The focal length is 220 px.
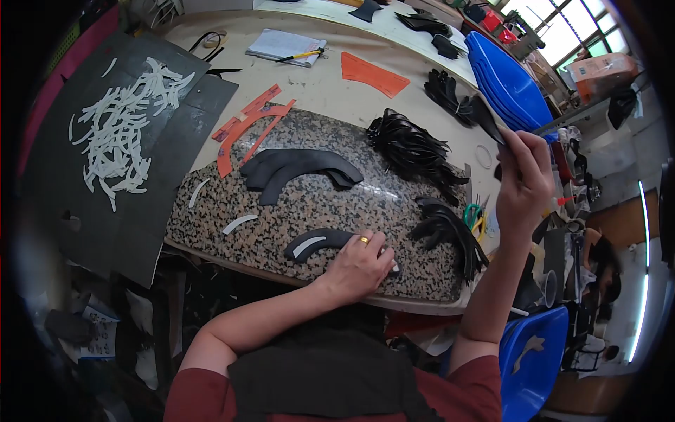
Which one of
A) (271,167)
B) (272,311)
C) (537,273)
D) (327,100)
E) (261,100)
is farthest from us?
(537,273)

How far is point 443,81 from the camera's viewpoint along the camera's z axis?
0.53 meters

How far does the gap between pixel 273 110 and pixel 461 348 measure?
60.0 cm

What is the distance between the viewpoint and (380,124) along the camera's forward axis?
0.44 m

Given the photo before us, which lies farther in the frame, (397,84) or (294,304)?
(397,84)

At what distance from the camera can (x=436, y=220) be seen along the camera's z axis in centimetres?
44.3

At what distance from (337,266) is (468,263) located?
0.31 metres

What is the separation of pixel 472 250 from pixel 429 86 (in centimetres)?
48.9

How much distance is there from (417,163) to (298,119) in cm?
28.3

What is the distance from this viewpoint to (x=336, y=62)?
1.692 feet

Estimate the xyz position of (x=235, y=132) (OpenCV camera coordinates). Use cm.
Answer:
(-23.4, -17.0, 39.4)

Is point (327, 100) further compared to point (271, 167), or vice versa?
point (327, 100)

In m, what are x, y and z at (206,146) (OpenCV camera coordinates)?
(-0.299, -0.141, 0.380)

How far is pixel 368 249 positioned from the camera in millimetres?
334

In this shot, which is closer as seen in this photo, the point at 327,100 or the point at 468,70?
the point at 327,100

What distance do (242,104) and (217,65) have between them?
7.45 inches

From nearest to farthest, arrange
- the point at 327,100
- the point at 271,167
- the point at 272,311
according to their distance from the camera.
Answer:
1. the point at 272,311
2. the point at 271,167
3. the point at 327,100

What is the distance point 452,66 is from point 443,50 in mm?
64

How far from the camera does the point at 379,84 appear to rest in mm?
535

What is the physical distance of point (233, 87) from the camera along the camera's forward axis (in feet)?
1.37

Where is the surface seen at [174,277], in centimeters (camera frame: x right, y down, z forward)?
(-72.0, 27.1, 66.5)

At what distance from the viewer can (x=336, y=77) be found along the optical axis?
505 millimetres

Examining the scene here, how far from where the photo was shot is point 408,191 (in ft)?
1.51
